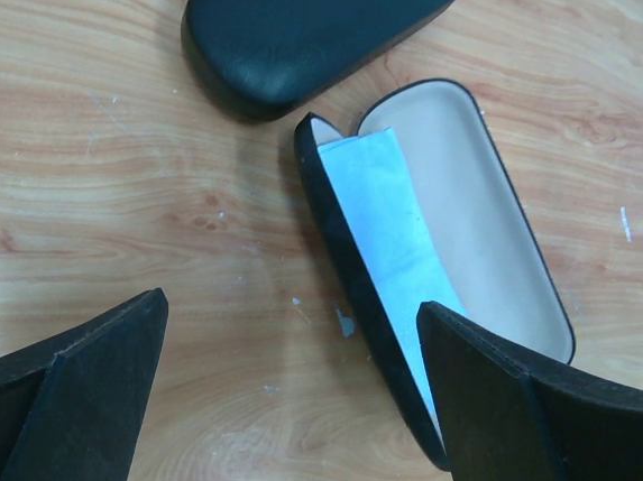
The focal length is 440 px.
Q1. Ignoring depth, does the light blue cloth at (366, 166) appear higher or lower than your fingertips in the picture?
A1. Higher.

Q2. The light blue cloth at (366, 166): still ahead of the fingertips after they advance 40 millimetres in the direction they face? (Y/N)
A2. Y.

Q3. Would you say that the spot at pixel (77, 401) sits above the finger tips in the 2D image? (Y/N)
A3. N.

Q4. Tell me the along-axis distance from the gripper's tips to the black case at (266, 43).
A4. 9.4 centimetres.

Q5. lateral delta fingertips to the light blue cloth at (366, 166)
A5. Right by 3.3 centimetres.

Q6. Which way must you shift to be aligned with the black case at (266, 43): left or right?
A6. Left.

